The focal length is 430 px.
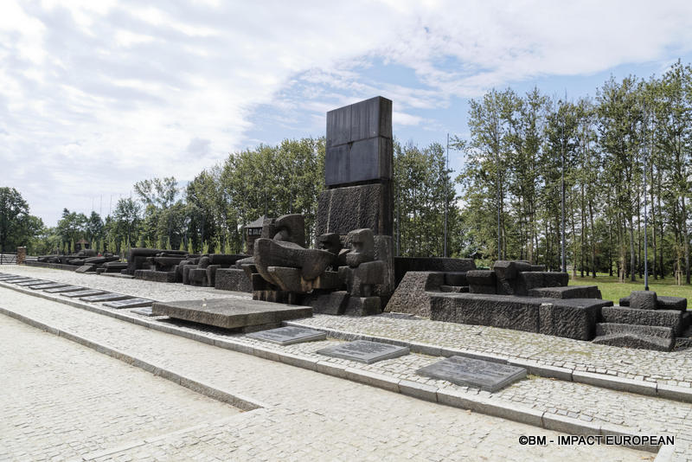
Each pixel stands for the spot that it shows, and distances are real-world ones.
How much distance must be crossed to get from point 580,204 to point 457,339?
990 inches

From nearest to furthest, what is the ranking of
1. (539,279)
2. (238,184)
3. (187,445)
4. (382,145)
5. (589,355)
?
1. (187,445)
2. (589,355)
3. (539,279)
4. (382,145)
5. (238,184)

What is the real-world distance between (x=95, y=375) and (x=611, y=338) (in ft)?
20.7

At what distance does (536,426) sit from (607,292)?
12869 mm

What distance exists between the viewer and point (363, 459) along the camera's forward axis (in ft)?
8.93

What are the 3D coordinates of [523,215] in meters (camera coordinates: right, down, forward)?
(10.53, -0.90, 25.59)

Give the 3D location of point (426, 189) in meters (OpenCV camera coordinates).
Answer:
(5.81, -3.05, 31.38)

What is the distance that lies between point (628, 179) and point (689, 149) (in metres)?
2.84

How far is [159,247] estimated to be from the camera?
47969 millimetres

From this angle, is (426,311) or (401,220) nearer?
(426,311)

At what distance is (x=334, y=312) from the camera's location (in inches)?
339

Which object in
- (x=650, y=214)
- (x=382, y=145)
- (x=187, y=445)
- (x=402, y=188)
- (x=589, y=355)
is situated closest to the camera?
(x=187, y=445)

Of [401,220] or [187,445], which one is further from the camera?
[401,220]

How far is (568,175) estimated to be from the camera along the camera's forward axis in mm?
22688

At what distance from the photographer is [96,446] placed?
2977mm

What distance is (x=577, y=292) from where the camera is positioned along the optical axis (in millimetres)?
7164

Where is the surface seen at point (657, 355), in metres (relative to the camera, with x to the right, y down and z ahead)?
(3.62, 1.44, 5.01)

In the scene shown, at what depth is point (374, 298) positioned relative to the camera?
871cm

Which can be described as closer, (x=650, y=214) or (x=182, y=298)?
(x=182, y=298)

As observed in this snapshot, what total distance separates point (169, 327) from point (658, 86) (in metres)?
23.1

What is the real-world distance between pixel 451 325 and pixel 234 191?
36.9 m

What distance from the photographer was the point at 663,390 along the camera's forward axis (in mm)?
3764

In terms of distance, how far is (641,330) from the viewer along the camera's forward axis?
5.64 metres
